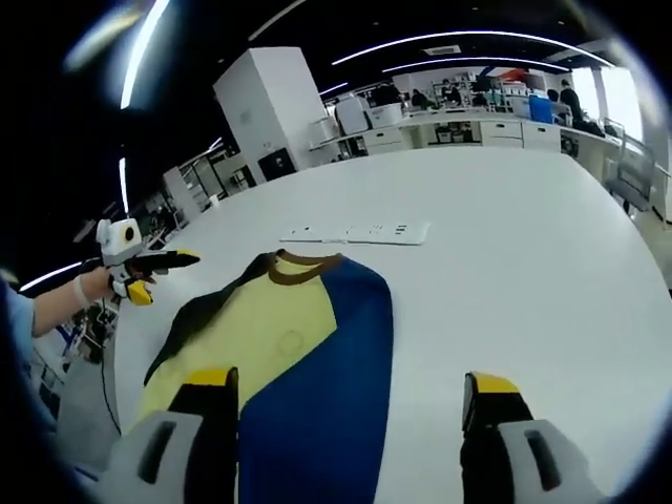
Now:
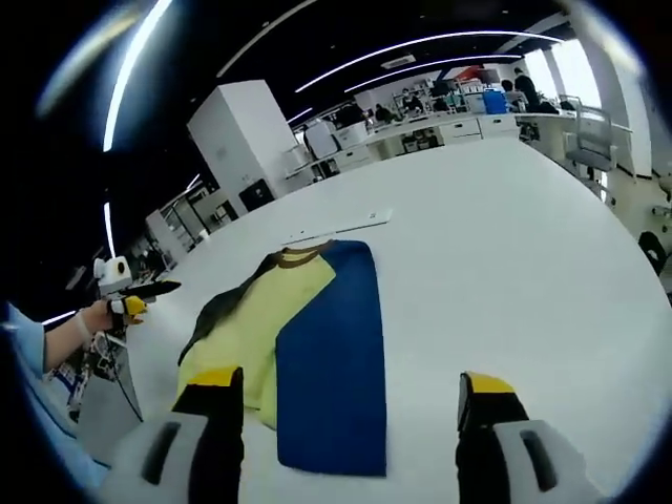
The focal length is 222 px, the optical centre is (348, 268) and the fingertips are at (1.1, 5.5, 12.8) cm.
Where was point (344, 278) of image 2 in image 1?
[349, 323]
